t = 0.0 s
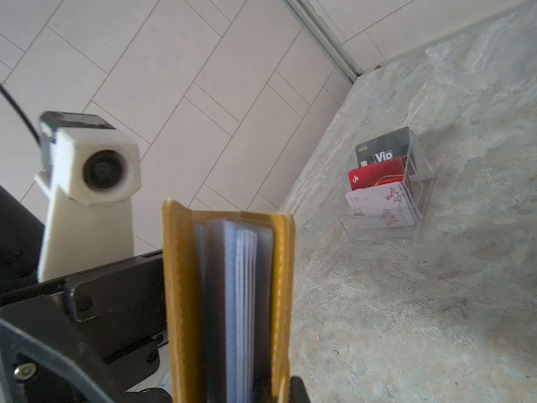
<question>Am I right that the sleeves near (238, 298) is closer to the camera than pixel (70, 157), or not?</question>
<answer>yes</answer>
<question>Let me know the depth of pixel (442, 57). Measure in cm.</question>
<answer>52.7</answer>
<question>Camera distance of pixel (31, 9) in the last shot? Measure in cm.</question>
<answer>57.1</answer>
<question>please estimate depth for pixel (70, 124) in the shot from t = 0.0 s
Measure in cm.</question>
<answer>14.7</answer>
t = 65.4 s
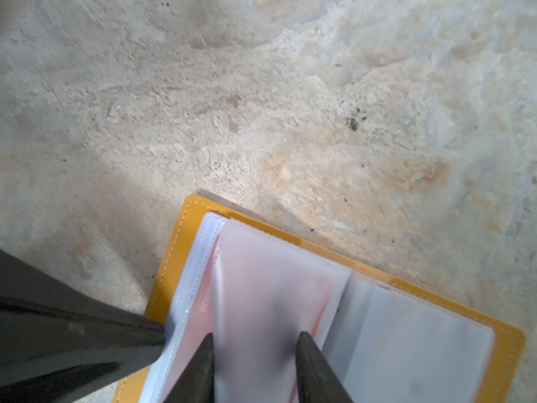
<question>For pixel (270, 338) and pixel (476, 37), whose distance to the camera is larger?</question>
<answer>pixel (476, 37)</answer>
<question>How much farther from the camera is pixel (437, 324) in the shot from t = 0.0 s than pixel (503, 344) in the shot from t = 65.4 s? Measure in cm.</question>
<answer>17.9</answer>
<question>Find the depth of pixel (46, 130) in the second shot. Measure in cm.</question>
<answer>11.4</answer>
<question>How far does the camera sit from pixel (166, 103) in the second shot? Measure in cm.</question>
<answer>11.8</answer>
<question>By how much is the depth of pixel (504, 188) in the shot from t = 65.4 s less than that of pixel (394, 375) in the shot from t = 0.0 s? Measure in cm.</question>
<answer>17.1</answer>
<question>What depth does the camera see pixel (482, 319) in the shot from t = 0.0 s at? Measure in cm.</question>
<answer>25.6</answer>
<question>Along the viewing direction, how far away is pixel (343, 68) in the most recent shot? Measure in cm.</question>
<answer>12.2</answer>
